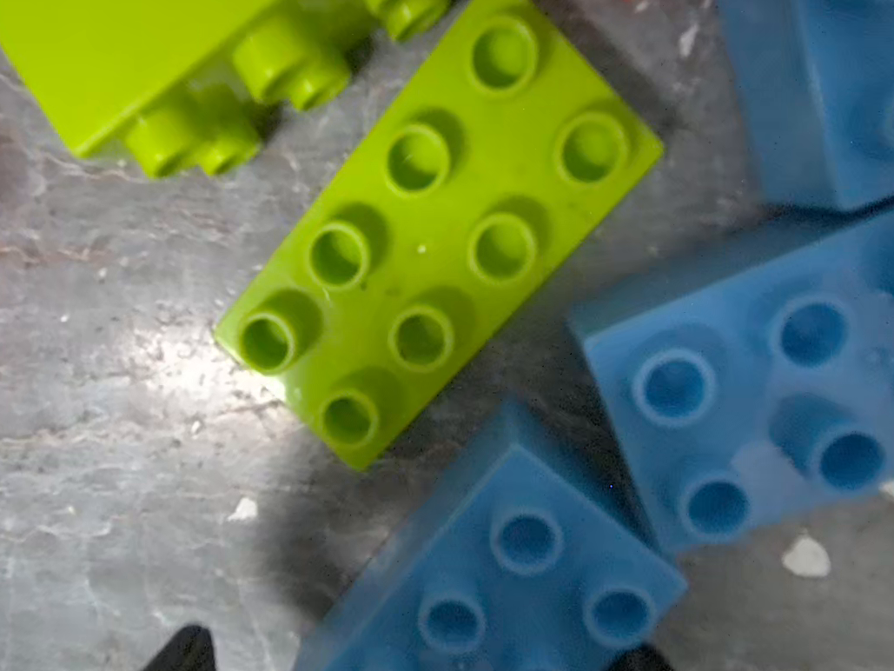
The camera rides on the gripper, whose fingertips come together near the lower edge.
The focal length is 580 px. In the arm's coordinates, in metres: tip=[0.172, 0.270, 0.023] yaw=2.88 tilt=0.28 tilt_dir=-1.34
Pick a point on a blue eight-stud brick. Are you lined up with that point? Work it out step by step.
Blue eight-stud brick: pixel (481, 639)
Spot straight below the gripper: (406, 655)
Gap right in the image ≈ 0.012 m
Gap up in the image ≈ 0.012 m
Image right, in the arm's axes = (cos(yaw), sin(yaw)) = (cos(2.88), sin(2.88)) = (-0.966, 0.259)
Image up, in the arm's axes = (-sin(yaw), cos(yaw)) = (-0.259, -0.966)
Move = gap right × image right + gap up × image up = 0.012 × (-0.966, 0.259) + 0.012 × (-0.259, -0.966) = (-0.015, -0.008) m
Target = tip + move = (0.172, 0.270) + (-0.015, -0.008) = (0.157, 0.262) m
Distance to move = √((-0.015)² + (-0.008)²) = 0.017 m
Lined up (within 0.02 m)? 0.017 < 0.02, so yes
